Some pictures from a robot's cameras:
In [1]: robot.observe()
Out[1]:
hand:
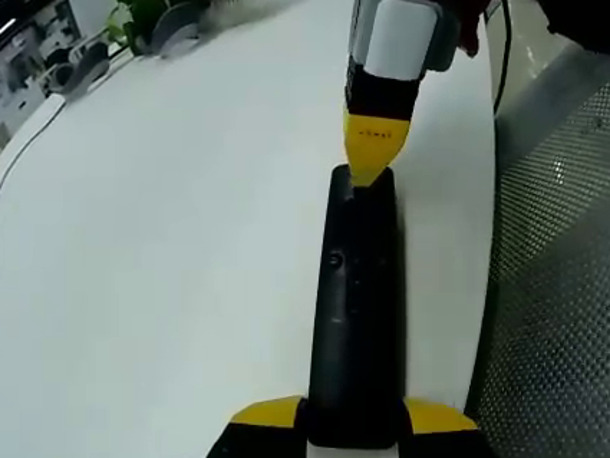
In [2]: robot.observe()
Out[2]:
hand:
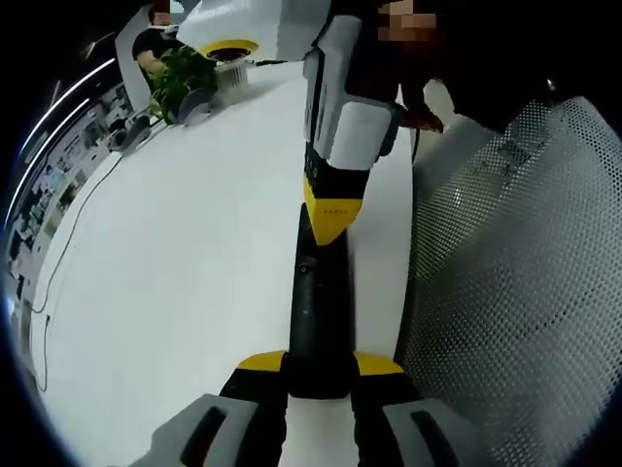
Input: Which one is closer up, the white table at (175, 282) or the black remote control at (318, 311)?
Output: the black remote control
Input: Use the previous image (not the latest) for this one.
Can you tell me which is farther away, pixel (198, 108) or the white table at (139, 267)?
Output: pixel (198, 108)
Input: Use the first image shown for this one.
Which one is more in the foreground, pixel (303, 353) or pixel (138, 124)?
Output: pixel (303, 353)
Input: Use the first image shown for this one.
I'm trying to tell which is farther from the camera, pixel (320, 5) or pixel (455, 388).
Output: pixel (320, 5)
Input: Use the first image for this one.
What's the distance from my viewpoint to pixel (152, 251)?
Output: 0.187 meters
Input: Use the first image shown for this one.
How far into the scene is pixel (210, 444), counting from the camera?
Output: 0.116 meters
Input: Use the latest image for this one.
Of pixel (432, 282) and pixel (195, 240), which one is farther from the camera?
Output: pixel (195, 240)
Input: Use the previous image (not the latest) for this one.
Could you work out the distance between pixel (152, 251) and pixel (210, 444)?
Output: 0.125 meters
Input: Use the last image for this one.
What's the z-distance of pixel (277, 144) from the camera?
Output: 0.261 meters
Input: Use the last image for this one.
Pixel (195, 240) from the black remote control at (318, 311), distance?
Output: 0.146 meters
